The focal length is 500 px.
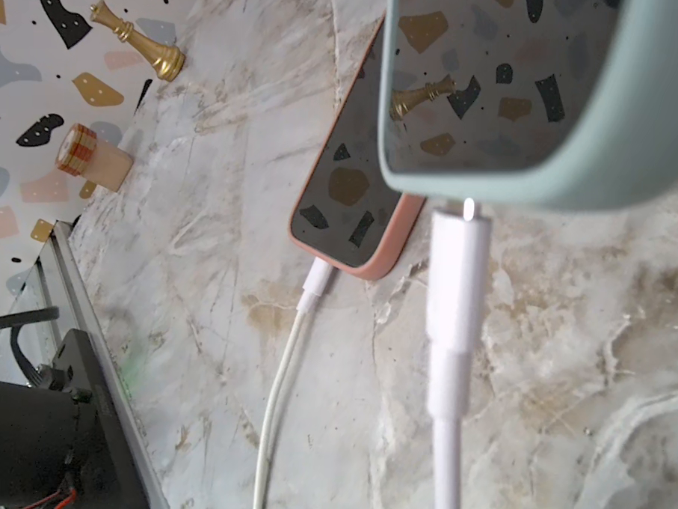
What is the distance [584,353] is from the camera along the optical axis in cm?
13.0

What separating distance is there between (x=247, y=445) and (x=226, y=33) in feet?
1.062

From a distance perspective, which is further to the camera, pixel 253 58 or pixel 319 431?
pixel 253 58

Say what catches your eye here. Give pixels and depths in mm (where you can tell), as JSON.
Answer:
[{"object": "charging cable", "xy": [450, 400]}, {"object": "mint-cased phone", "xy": [600, 88]}, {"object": "pink-cased phone", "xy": [352, 198], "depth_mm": 222}]

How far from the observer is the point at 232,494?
0.748 ft

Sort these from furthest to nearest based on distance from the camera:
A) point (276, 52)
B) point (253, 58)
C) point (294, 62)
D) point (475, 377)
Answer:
point (253, 58) > point (276, 52) > point (294, 62) > point (475, 377)

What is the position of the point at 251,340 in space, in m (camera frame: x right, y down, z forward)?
(-0.040, 0.040, 0.260)

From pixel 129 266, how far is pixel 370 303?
0.263m

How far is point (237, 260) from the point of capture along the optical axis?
0.299m

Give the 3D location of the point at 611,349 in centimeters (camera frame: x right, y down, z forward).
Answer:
(7.5, 2.4, 12.4)

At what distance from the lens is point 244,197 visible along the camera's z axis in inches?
12.66

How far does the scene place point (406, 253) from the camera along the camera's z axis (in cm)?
20.2

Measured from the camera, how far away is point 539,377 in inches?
5.43

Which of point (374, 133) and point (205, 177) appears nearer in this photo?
point (374, 133)

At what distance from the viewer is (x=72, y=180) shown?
60.1cm

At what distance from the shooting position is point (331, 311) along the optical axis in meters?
0.223

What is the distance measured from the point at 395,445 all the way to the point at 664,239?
0.106 meters

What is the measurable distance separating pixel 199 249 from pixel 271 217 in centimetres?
7.0
